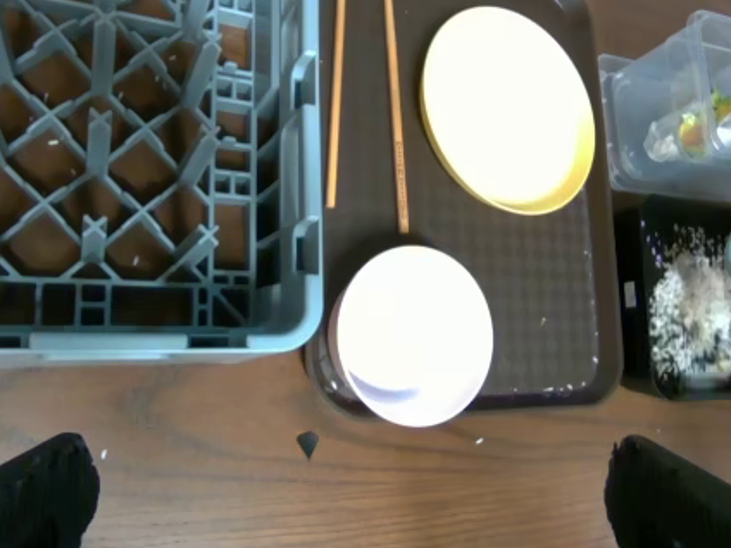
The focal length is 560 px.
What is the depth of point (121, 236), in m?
0.340
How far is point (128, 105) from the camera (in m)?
0.354
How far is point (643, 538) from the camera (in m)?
0.085
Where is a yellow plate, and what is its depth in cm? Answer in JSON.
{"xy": [506, 111], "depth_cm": 49.7}
